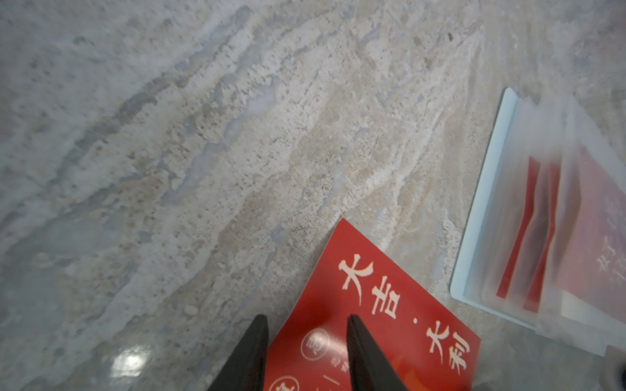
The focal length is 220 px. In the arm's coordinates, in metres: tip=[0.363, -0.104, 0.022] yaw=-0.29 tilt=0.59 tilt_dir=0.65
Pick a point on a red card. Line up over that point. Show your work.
Red card: at (357, 282)
Going straight down, the gripper lands at: (303, 315)
Error right in the image ≈ 0.029 m
Error up in the image ≈ 0.010 m
Image right, in the arm's axes = (cos(yaw), sin(yaw)) = (cos(-0.29), sin(-0.29)) = (0.958, -0.286)
Image up, in the arm's axes = (-sin(yaw), cos(yaw)) = (0.286, 0.958)
Move = error right * image right + error up * image up = 0.029 * (0.958, -0.286) + 0.010 * (0.286, 0.958) = (0.031, 0.001) m
Goal = tip + move = (0.363, -0.104) + (0.031, 0.001) = (0.394, -0.103) m
Length of the move = sqrt(0.031^2 + 0.001^2) = 0.031 m
Lined up already (within 0.02 m)? 0.031 >= 0.02, so no
